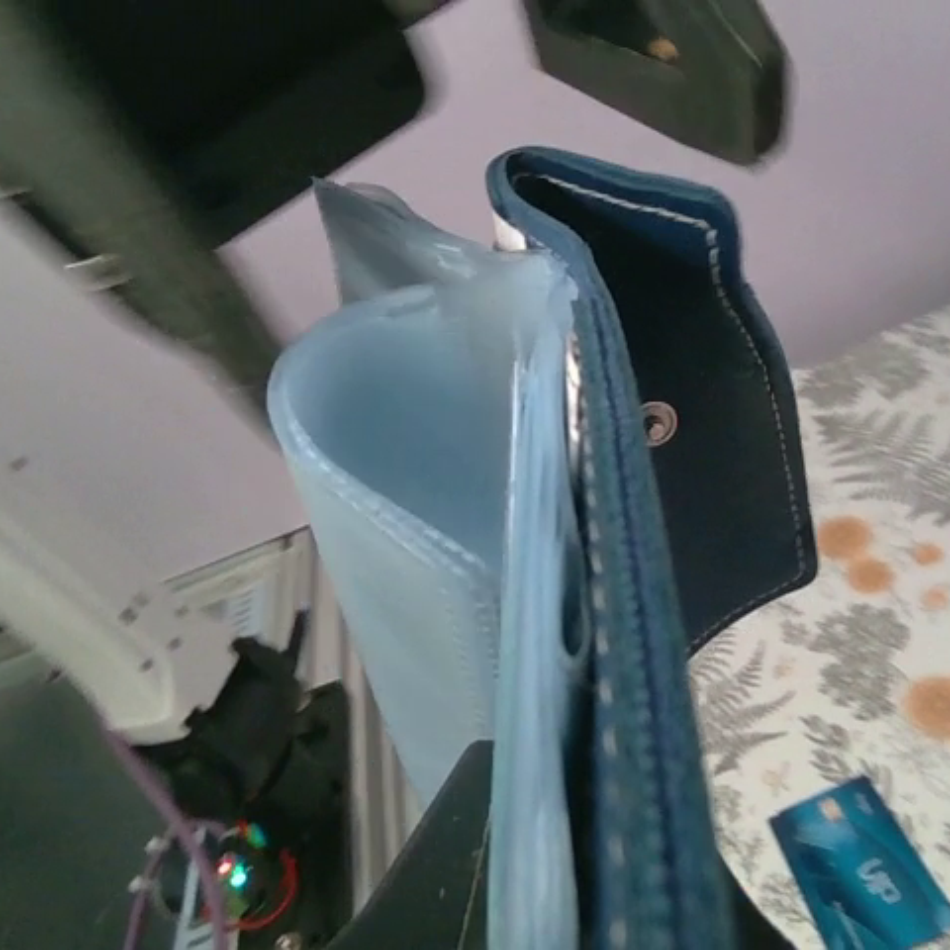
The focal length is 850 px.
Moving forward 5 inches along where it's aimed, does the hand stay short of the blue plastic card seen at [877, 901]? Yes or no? yes
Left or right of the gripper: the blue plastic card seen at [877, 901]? From what I can see, right.
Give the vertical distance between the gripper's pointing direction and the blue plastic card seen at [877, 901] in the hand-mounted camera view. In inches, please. 11.4 inches down in the tool frame.
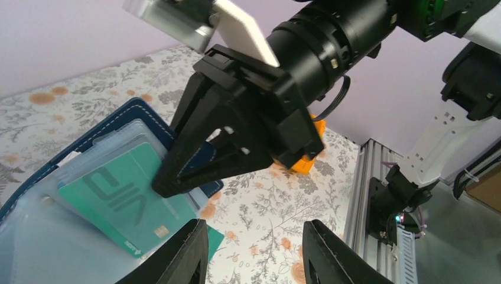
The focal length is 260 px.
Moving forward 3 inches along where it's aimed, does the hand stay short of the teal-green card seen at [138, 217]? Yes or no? no
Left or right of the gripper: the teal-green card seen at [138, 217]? From what I can see, left.
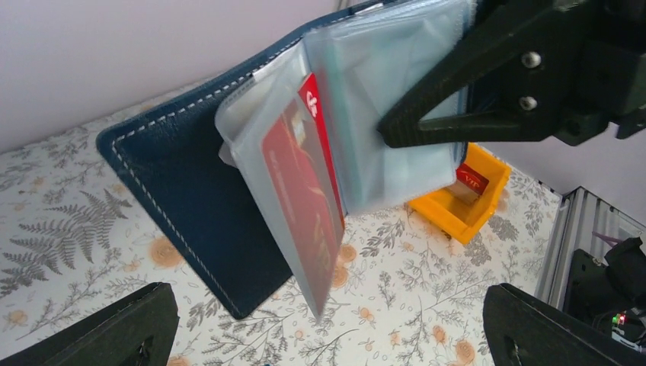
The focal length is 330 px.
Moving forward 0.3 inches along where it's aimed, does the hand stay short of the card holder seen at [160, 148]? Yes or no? yes
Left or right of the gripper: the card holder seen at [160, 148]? From what I can see, left.
